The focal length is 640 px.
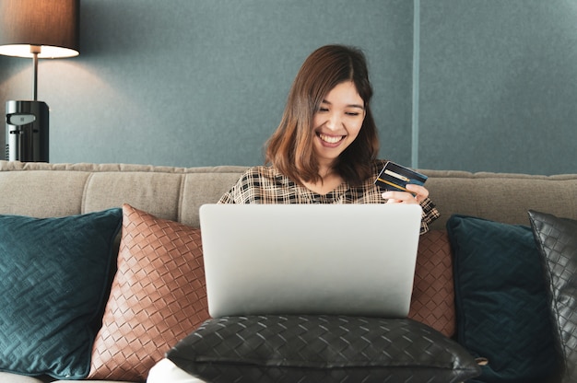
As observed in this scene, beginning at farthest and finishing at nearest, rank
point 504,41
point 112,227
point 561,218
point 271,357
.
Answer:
point 504,41, point 112,227, point 561,218, point 271,357

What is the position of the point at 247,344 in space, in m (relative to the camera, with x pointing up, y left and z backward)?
(-0.24, 0.07, -1.02)

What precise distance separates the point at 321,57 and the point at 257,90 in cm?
100

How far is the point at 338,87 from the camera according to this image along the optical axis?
177 centimetres

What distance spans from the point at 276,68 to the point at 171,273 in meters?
1.43

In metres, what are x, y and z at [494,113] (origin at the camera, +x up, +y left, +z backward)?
(0.32, -0.85, -2.65)

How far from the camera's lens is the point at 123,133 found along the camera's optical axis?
9.19 feet

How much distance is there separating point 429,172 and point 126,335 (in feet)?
3.17

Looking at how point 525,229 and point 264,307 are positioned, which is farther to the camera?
point 525,229

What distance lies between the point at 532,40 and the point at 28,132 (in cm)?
199

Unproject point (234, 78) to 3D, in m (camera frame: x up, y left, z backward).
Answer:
(0.49, 0.23, -2.78)

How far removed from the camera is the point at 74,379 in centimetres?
152

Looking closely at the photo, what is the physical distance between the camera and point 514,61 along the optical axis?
8.65 feet

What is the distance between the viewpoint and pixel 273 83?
277 centimetres

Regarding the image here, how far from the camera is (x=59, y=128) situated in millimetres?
2820

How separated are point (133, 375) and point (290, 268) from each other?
25.3 inches

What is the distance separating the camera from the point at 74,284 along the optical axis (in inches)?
62.3

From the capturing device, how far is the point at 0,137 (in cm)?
282

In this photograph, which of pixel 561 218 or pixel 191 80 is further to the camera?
pixel 191 80

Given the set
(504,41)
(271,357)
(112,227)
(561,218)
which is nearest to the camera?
(271,357)

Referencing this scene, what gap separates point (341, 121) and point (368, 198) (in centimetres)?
22

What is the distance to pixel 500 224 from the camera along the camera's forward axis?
1.64 meters

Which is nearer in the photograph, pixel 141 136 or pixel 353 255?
pixel 353 255
